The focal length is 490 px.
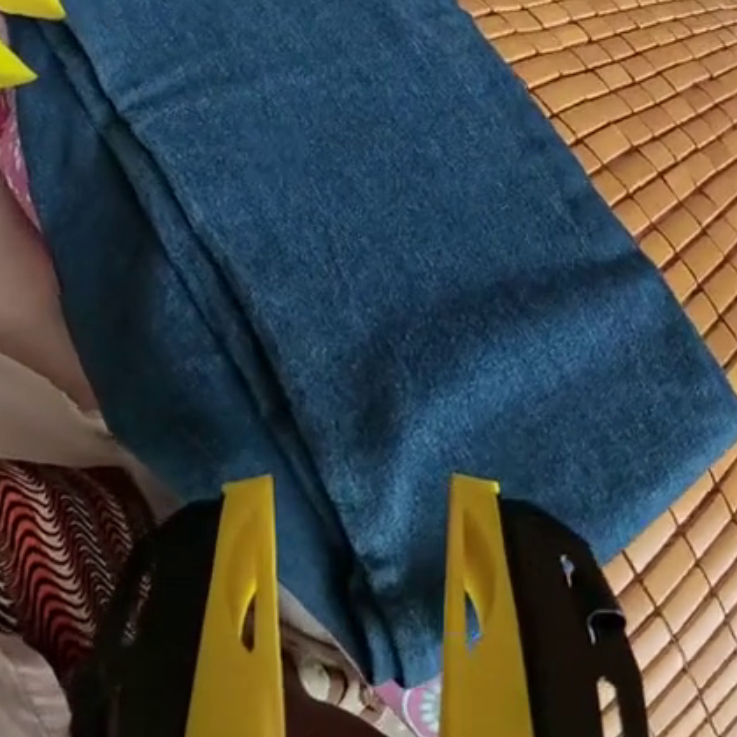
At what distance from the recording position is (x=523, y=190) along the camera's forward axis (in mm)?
258

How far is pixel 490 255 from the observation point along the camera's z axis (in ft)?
0.799

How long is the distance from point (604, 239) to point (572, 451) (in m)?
0.122

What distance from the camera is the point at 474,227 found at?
247mm

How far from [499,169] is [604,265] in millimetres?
77

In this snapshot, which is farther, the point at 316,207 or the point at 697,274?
the point at 697,274

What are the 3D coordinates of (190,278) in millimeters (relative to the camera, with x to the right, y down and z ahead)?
(-81, -44, 219)

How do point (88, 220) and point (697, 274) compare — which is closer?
point (88, 220)

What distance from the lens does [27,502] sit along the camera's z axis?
35.7 cm

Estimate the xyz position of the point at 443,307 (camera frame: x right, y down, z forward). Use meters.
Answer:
(0.035, -0.029, 0.232)

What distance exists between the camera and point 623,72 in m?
0.351

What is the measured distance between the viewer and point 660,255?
292mm

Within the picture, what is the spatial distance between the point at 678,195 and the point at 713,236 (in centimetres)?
3.9

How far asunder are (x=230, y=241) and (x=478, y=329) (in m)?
0.122

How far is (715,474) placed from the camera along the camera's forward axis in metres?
0.262

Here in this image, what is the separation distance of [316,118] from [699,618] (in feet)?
1.200

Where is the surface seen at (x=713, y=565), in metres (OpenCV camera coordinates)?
(0.220, 0.113, 0.247)

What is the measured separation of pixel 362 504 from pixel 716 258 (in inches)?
12.05

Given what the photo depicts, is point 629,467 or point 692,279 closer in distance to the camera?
point 629,467

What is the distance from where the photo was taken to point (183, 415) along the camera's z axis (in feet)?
0.693

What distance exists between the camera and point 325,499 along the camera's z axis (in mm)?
202
